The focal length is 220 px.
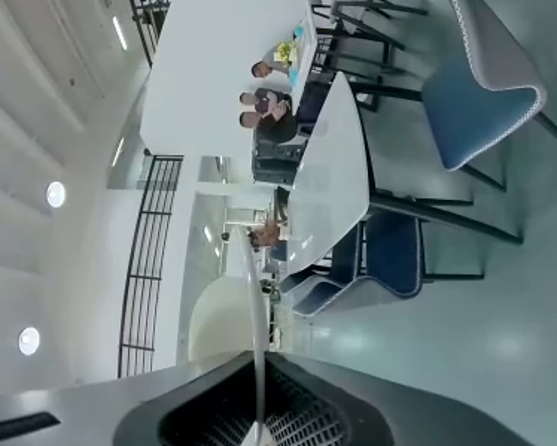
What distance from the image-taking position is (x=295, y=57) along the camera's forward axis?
1.60 meters

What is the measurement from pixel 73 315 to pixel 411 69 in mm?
6716

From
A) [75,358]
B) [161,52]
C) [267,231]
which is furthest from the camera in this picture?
[75,358]

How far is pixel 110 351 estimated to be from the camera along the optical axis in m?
3.55

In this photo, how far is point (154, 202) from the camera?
4858mm

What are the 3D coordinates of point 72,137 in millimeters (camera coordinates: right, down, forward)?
(-5766, -2556, 4778)

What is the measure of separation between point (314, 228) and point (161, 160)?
555.1 centimetres

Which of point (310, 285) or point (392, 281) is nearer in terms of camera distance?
point (392, 281)

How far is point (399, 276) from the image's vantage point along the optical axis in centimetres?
80.0

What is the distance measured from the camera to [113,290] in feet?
13.13

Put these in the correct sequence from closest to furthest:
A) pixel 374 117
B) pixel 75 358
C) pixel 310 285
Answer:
pixel 310 285, pixel 374 117, pixel 75 358

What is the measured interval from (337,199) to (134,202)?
5414 mm

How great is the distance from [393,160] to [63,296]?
21.169 ft

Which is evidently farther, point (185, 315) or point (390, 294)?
point (185, 315)

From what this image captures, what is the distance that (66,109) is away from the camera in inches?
163.62

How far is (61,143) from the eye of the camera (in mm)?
4418

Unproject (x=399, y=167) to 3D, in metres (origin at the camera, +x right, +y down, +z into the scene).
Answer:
(0.879, -0.406, 1.537)

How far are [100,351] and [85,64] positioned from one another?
24.115 ft

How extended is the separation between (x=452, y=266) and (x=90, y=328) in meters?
5.95

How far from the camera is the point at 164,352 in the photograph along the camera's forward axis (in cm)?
361.6

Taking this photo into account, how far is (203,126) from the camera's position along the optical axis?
431.7cm

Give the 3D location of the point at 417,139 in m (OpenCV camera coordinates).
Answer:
(0.921, -0.558, 1.349)

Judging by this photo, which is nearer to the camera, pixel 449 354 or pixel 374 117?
pixel 449 354
